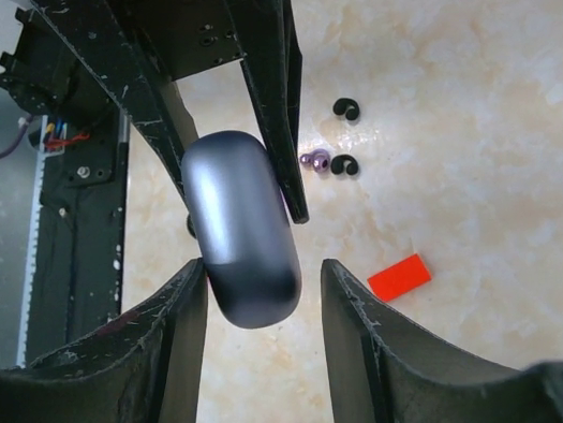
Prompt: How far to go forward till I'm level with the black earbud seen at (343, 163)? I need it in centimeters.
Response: 24.8

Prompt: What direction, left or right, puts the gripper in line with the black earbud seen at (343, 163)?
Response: right

